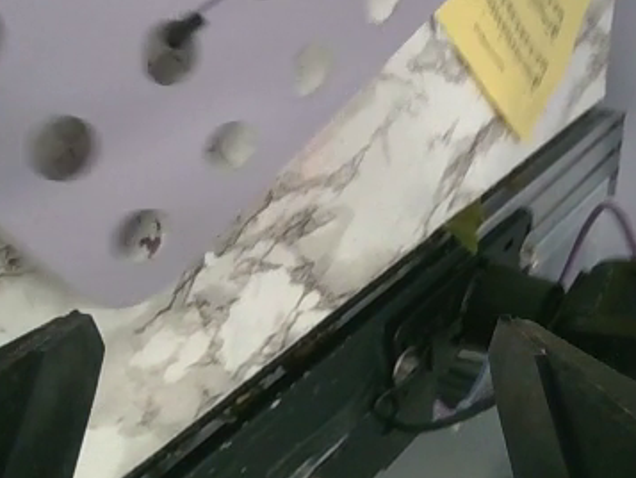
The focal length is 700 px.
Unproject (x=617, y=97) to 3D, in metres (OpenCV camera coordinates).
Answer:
(0.292, -0.138, 0.676)

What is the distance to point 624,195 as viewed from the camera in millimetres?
715

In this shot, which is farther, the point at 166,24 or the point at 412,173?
the point at 412,173

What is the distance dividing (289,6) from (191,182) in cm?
8.4

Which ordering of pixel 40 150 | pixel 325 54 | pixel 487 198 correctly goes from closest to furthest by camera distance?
1. pixel 40 150
2. pixel 325 54
3. pixel 487 198

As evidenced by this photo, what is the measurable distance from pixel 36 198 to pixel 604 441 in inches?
7.57

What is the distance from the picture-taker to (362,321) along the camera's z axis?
41.1cm

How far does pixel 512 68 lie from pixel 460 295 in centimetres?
15.8

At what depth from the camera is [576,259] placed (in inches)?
27.80

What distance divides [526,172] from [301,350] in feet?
0.904

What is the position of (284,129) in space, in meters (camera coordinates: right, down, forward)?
(-0.015, -0.049, 0.314)

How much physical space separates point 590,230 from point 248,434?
49.2 centimetres

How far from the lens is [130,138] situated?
251 mm

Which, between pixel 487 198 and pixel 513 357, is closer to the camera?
pixel 513 357

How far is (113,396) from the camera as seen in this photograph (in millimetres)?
275

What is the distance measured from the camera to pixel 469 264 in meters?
0.488

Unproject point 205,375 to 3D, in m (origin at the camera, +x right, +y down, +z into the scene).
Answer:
(-0.050, 0.061, 0.315)

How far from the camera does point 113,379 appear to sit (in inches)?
10.72

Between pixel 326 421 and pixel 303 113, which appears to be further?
pixel 326 421

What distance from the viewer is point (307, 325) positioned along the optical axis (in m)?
0.366

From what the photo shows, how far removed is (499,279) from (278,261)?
209 millimetres

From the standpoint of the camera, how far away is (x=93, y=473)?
0.909 feet

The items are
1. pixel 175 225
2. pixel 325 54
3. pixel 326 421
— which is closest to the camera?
pixel 175 225
